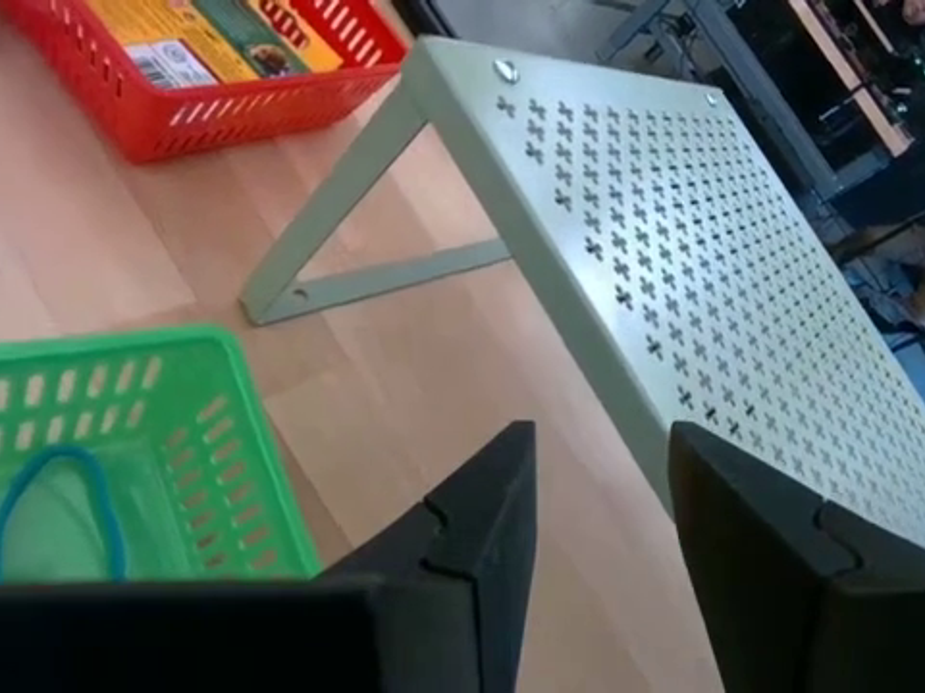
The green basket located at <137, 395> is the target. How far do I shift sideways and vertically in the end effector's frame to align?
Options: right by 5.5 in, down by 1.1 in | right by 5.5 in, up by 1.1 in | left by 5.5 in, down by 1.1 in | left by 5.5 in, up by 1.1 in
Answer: left by 5.5 in, down by 1.1 in
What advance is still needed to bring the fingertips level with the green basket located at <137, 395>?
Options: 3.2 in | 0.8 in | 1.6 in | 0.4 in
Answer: 3.2 in
